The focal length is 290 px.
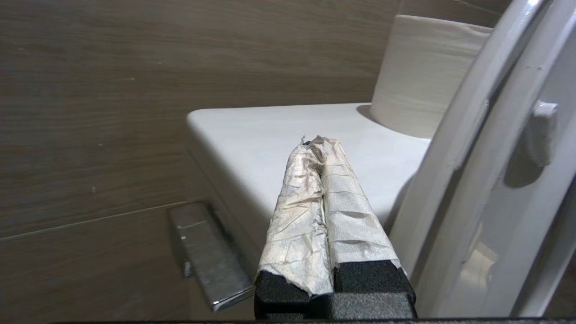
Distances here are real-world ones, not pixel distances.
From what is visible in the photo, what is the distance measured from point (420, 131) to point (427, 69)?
0.204 feet

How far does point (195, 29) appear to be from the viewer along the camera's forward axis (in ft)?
1.07

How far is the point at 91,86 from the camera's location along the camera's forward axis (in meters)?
0.29

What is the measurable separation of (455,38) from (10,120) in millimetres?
418

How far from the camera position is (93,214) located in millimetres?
367

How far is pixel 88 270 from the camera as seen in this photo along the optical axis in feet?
1.33

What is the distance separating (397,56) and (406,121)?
0.215ft

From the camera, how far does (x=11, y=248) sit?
1.077 feet

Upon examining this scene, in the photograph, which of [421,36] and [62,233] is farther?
[62,233]

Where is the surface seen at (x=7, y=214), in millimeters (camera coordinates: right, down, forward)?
(-303, 52, 307)

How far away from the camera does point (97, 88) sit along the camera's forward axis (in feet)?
0.97

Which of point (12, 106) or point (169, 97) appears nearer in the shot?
point (12, 106)

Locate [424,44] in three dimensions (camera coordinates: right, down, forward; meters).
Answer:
(0.126, -0.113, 0.266)

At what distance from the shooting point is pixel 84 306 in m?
0.43

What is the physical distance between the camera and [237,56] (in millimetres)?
373

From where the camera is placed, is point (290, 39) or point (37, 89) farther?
point (290, 39)

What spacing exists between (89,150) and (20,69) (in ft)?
0.32
